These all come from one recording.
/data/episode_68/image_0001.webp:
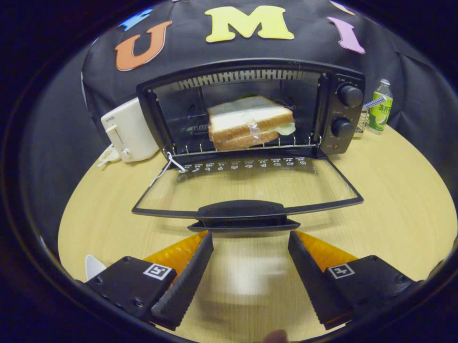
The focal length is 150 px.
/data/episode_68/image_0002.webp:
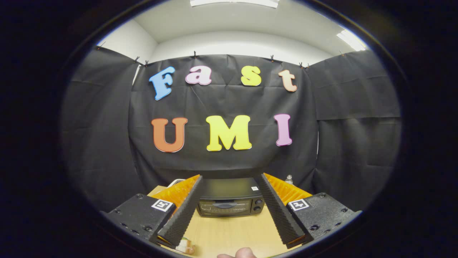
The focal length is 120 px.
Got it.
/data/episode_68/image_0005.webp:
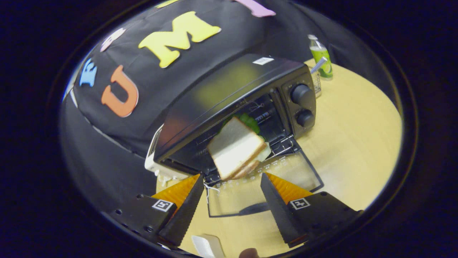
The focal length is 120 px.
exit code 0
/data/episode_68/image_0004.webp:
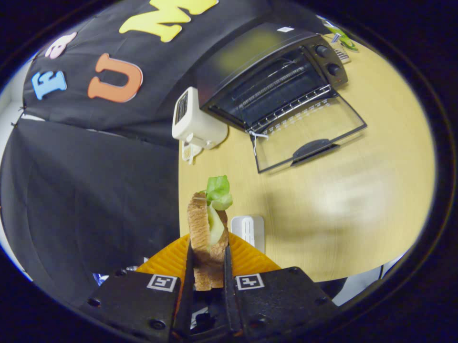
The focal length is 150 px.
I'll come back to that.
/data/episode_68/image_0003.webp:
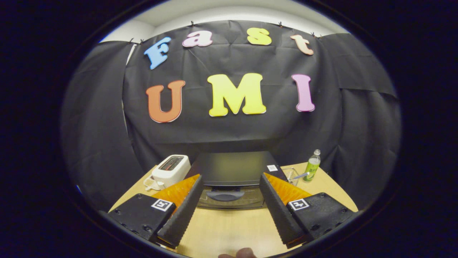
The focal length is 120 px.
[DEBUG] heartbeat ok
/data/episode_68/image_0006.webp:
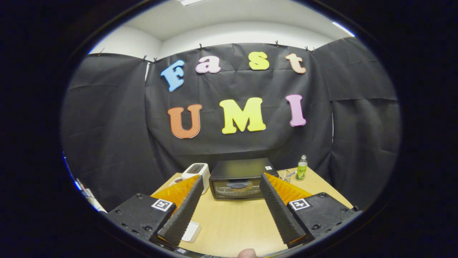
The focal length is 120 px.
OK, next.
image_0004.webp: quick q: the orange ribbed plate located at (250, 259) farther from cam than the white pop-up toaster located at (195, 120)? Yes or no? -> No.
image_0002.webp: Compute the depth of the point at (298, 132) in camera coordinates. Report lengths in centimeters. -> From the lens, the point at (298, 132) is about 93.2 cm away.
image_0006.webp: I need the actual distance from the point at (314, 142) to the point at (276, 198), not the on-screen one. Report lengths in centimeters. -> The direct distance between the point at (314, 142) and the point at (276, 198) works out to 103.0 cm.
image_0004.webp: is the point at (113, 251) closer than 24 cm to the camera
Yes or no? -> No.
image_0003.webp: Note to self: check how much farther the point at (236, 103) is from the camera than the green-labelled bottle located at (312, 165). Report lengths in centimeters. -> The camera's distance to the point at (236, 103) is greater than its distance to the green-labelled bottle located at (312, 165) by 26.1 cm.
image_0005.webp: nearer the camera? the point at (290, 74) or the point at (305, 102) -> Looking at the point at (290, 74) and the point at (305, 102), what sits nearer the lens is the point at (290, 74).
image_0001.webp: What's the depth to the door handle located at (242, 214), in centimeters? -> From the look of it, the door handle located at (242, 214) is 14.4 cm from the camera.
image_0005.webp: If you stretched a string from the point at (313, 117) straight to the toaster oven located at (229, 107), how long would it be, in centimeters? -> A straight line from the point at (313, 117) to the toaster oven located at (229, 107) would be 15.4 cm long.
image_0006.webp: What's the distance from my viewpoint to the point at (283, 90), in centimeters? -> The point at (283, 90) has a depth from the camera of 84.8 cm.
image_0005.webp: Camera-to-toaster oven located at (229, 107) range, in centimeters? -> The depth of the toaster oven located at (229, 107) is 14.0 cm.
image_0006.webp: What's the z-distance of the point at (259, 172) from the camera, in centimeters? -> The point at (259, 172) sits 51.6 cm from the camera.
